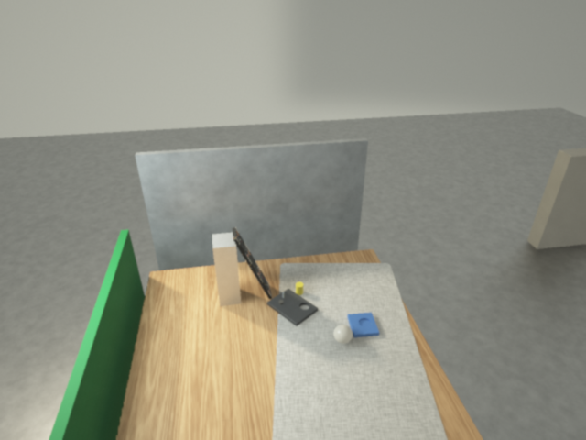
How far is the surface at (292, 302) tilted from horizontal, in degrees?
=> 0
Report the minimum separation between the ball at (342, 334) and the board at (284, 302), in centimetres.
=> 8.6
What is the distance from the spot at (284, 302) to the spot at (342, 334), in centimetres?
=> 19.3
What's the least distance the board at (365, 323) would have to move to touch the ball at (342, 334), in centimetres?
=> 0.9
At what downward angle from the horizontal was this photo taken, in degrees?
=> 31
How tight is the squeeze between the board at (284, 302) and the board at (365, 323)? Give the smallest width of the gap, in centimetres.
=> 7.5
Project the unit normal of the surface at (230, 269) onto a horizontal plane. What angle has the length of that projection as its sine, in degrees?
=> 90
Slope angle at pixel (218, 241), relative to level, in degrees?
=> 0
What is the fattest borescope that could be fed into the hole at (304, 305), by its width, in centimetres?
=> 2.6
